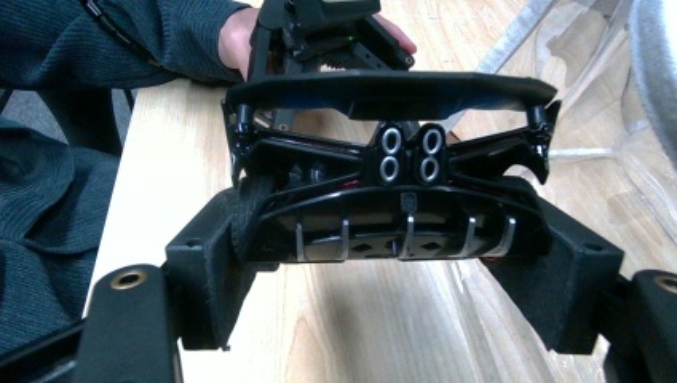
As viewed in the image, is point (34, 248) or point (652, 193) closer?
point (34, 248)

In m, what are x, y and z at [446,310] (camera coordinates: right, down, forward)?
(0.071, 0.076, 0.224)

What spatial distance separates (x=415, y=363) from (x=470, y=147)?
0.545 ft

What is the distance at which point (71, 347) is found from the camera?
6.1cm

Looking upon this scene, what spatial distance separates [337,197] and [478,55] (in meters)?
0.396

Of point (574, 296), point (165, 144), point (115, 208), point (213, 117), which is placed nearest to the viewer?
point (574, 296)

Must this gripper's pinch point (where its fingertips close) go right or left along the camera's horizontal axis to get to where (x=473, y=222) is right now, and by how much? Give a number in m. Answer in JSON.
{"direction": "right", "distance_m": 0.021}

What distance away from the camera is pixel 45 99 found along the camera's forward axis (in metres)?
0.418

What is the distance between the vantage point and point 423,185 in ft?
0.240

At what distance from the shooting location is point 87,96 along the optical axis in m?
0.413

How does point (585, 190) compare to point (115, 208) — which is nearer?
point (115, 208)

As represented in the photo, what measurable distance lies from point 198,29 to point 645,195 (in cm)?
39.1

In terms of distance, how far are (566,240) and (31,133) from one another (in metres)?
0.359

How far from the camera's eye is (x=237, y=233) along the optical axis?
7.9 centimetres

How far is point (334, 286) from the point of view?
22.6cm

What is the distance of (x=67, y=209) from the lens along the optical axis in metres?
0.268

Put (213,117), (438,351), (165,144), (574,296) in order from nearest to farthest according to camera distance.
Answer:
(574,296) < (438,351) < (165,144) < (213,117)

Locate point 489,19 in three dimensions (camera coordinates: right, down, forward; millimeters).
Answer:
(198, -224, 447)

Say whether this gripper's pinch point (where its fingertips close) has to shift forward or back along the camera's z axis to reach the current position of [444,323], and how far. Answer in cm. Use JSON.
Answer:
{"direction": "forward", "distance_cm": 10.7}

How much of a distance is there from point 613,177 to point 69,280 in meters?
0.442

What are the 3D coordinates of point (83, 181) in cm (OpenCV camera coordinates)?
(-21.5, -1.0, 29.2)

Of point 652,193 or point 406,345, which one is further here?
point 652,193

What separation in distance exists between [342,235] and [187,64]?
0.873 ft

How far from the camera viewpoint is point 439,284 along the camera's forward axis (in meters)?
0.233

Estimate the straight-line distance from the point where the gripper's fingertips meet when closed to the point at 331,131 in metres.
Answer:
0.204

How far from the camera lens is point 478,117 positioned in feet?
1.100

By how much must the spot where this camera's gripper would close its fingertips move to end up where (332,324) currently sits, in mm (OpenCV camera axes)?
(-12, 73, 100)
